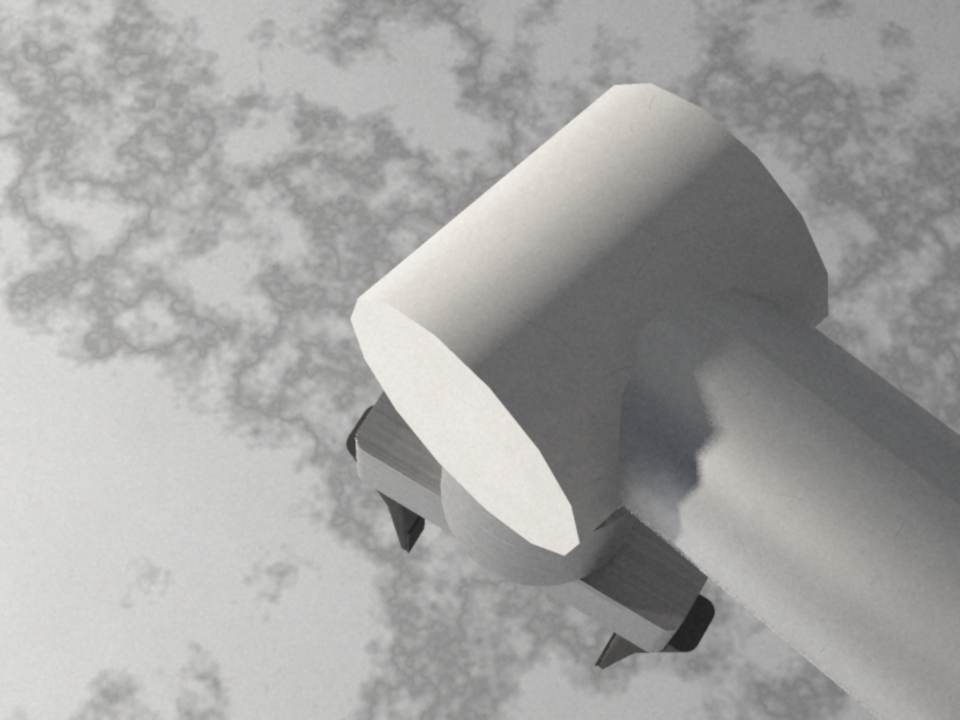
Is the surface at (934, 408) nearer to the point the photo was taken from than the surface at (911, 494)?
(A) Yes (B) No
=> (B) No
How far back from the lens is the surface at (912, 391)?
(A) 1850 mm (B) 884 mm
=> (B) 884 mm
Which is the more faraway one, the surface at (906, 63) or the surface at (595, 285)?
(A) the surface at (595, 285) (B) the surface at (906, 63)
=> (B) the surface at (906, 63)
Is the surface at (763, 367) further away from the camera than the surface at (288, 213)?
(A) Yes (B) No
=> (B) No
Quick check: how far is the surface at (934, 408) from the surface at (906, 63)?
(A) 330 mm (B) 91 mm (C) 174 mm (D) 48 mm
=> (C) 174 mm
